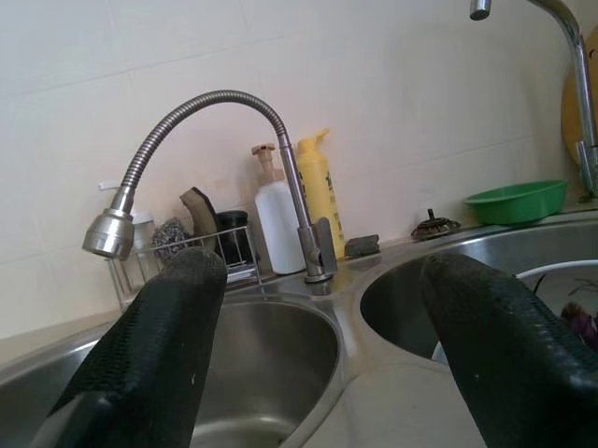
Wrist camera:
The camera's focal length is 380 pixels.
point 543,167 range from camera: 67.5 cm
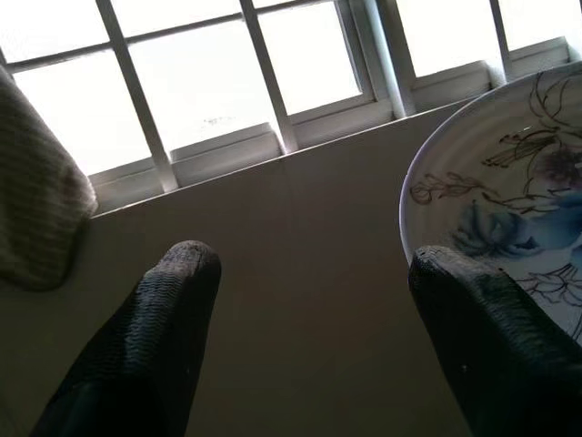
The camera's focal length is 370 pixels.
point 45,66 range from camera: 45.9 cm
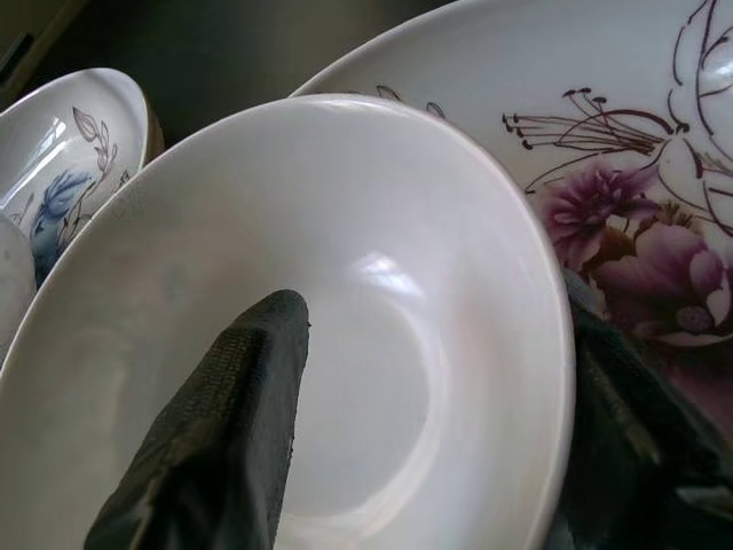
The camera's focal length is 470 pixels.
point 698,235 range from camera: 11.1 cm
